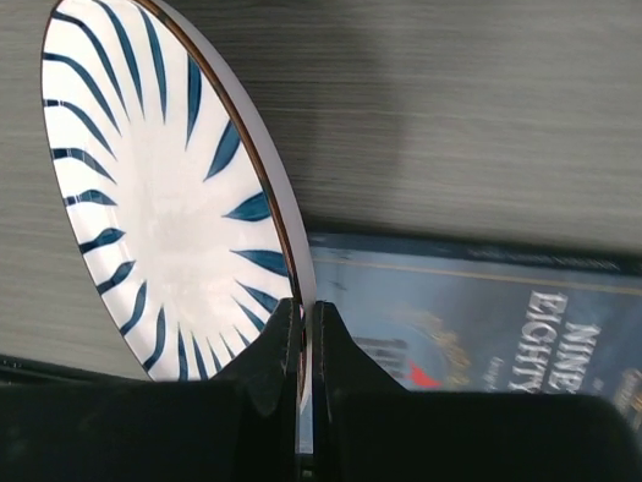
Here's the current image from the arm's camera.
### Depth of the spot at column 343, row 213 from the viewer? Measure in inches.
Around 9.8 inches.

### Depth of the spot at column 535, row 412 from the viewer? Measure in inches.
Around 1.3 inches.

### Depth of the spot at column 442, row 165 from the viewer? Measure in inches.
Around 8.8 inches.

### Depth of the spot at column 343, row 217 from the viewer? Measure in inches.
Around 9.8 inches.

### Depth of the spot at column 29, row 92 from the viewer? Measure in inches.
Around 9.9 inches.

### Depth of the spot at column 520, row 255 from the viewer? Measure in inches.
Around 8.9 inches.

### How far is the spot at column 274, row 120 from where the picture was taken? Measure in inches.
Around 9.0 inches.

